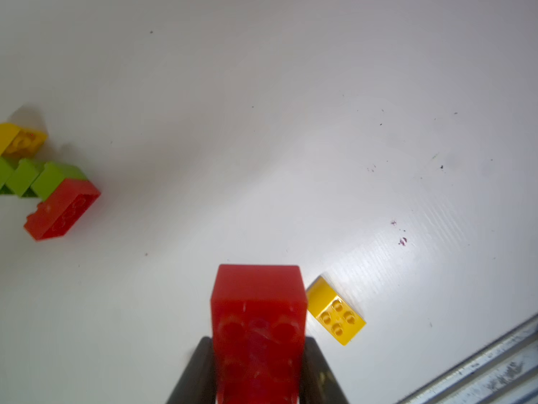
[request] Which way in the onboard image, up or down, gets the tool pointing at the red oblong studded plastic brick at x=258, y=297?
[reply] up
